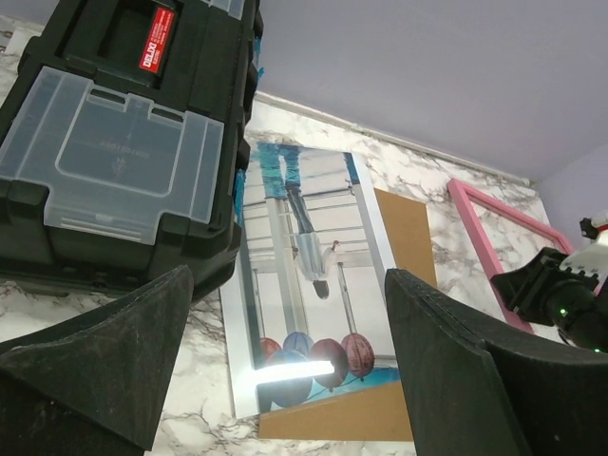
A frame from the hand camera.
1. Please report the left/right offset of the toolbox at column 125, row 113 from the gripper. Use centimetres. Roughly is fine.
Left by 14 centimetres
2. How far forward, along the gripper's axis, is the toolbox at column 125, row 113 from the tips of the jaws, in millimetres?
Approximately 177 millimetres
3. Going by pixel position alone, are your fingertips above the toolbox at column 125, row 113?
No
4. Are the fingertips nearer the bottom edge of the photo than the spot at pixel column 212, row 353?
No
